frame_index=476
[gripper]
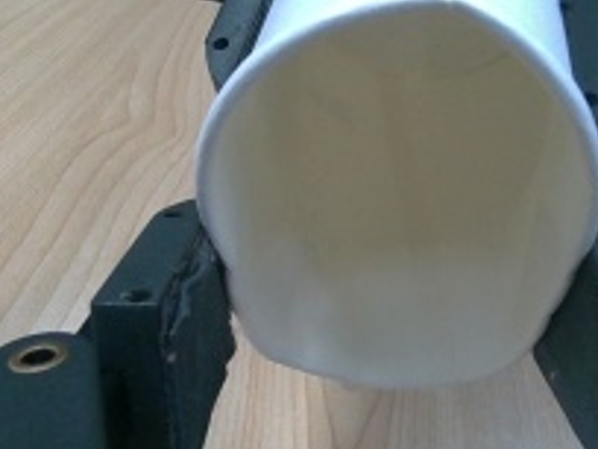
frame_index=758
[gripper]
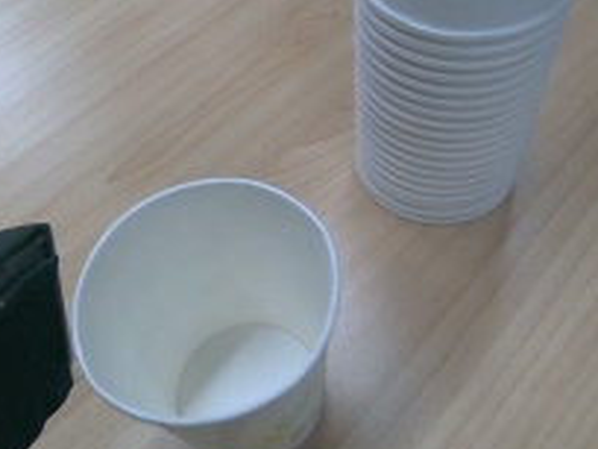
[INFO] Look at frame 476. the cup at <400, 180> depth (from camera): 9.8 centimeters
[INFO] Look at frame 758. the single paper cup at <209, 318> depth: 23.9 centimeters
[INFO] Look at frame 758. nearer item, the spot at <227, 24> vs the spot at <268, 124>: The spot at <268, 124>
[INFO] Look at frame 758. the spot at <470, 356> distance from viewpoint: 23.4 centimeters
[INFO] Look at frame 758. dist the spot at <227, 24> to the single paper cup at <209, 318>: 18.8 centimeters
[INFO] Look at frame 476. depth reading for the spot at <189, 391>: 8.3 centimeters
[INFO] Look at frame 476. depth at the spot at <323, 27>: 7.5 centimeters
